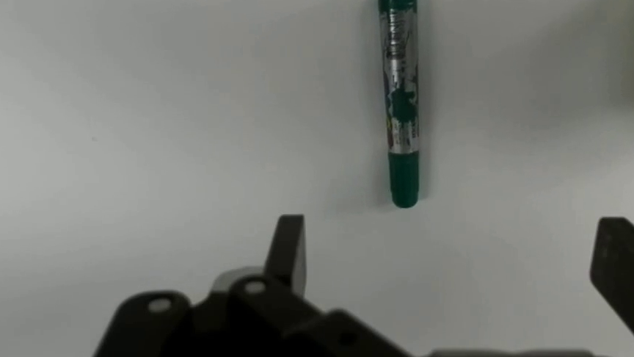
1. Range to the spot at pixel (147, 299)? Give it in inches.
4.3 inches.
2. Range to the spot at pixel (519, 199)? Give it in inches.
12.2 inches.
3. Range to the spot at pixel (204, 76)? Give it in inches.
11.8 inches.
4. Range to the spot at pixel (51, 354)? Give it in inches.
14.5 inches.
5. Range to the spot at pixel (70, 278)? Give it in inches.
13.7 inches.
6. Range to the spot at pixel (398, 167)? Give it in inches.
11.6 inches.
